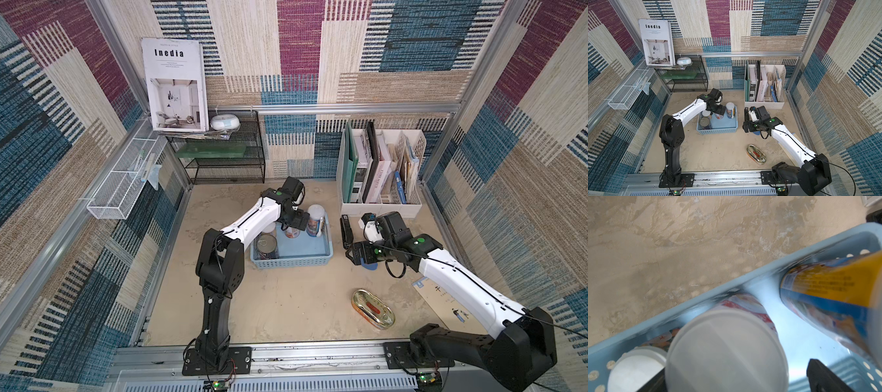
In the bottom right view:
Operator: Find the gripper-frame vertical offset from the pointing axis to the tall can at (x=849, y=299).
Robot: Target offset 0.057 meters up.
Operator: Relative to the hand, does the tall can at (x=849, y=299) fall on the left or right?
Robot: My answer: right.
